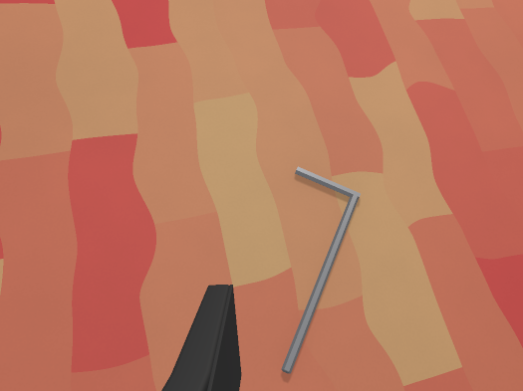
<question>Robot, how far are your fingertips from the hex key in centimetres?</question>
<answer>Around 9.1 cm.</answer>
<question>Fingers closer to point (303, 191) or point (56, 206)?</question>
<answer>Point (303, 191).</answer>
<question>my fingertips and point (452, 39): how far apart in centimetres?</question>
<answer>Around 19.4 cm.</answer>
